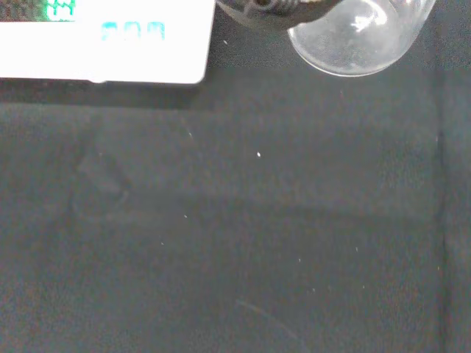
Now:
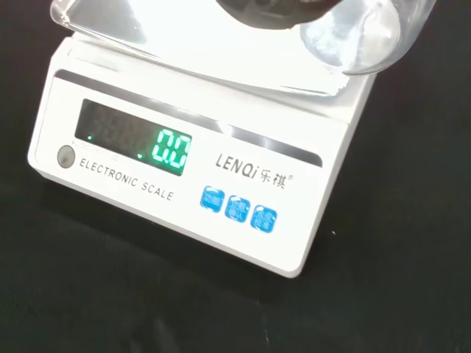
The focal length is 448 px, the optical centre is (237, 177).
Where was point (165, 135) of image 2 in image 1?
out of view
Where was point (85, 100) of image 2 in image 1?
out of view
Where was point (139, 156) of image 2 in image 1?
[38, 20]
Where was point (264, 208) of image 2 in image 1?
[153, 24]
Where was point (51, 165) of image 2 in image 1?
out of view
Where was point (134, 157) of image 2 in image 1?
[34, 22]
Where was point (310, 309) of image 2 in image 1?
[218, 102]
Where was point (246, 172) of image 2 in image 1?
out of view
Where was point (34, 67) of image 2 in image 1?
out of view
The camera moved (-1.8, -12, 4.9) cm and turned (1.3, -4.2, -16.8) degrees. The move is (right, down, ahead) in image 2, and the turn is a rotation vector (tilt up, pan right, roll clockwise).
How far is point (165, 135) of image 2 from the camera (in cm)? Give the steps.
In image 1: out of view, so can't triangulate
Estimated depth ≈ 26.9 cm
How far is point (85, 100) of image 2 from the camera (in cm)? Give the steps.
In image 1: out of view, so can't triangulate
Estimated depth ≈ 28.2 cm
